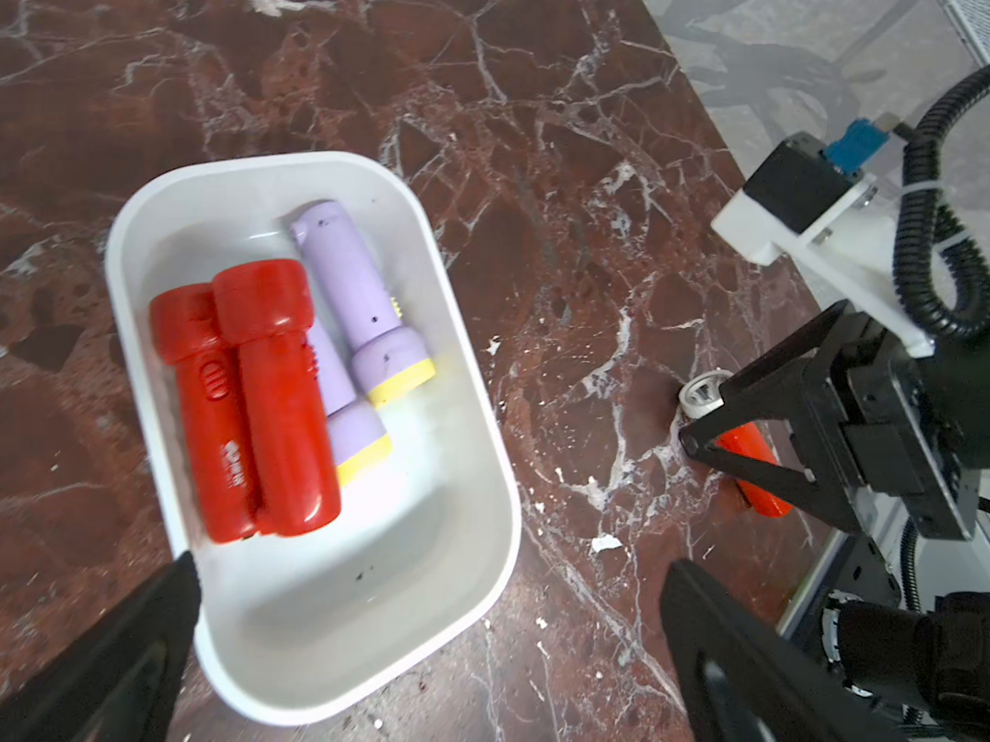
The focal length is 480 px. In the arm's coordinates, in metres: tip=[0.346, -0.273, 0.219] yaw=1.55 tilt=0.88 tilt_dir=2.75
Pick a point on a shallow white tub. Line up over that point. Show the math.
Shallow white tub: at (329, 607)
Going straight down, the gripper lands at: (304, 531)
Offset right in the image ~ 0.027 m
Offset up in the image ~ -0.041 m
Image right, in the arm's axes = (cos(yaw), sin(yaw)) = (cos(1.55), sin(1.55)) = (0.021, 1.000)
Image up, in the arm's axes = (-sin(yaw), cos(yaw)) = (-1.000, 0.021)
Move = offset right * image right + offset up * image up = 0.027 * (0.021, 1.000) + (-0.041) * (-1.000, 0.021) = (0.042, 0.026) m
New position = tip + move = (0.346, -0.273) + (0.042, 0.026) = (0.388, -0.247) m
Distance to move = sqrt(0.042**2 + 0.026**2) = 0.049 m
Lined up before the move (within 0.02 m)? 0.049 >= 0.02, so no
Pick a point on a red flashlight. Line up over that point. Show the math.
Red flashlight: at (263, 298)
Going straight down, the gripper lands at: (304, 531)
Offset right in the image ~ -0.030 m
Offset up in the image ~ 0.097 m
Image right, in the arm's axes = (cos(yaw), sin(yaw)) = (cos(1.55), sin(1.55)) = (0.021, 1.000)
Image up, in the arm's axes = (-sin(yaw), cos(yaw)) = (-1.000, 0.021)
Move = offset right * image right + offset up * image up = -0.030 * (0.021, 1.000) + 0.097 * (-1.000, 0.021) = (-0.098, -0.028) m
New position = tip + move = (0.346, -0.273) + (-0.098, -0.028) = (0.248, -0.301) m
Distance to move = sqrt((-0.098)**2 + (-0.028)**2) = 0.102 m
Lined up before the move (within 0.02 m)? 0.102 >= 0.02, so no
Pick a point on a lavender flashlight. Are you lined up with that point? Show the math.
Lavender flashlight: at (391, 360)
Going straight down, the gripper lands at: (304, 531)
Offset right in the image ~ 0.044 m
Offset up in the image ~ 0.083 m
Image right, in the arm's axes = (cos(yaw), sin(yaw)) = (cos(1.55), sin(1.55)) = (0.021, 1.000)
Image up, in the arm's axes = (-sin(yaw), cos(yaw)) = (-1.000, 0.021)
Move = offset right * image right + offset up * image up = 0.044 * (0.021, 1.000) + 0.083 * (-1.000, 0.021) = (-0.082, 0.046) m
New position = tip + move = (0.346, -0.273) + (-0.082, 0.046) = (0.264, -0.227) m
Distance to move = sqrt((-0.082)**2 + 0.046**2) = 0.094 m
Lined up (within 0.02 m)? 0.094 >= 0.02, so no
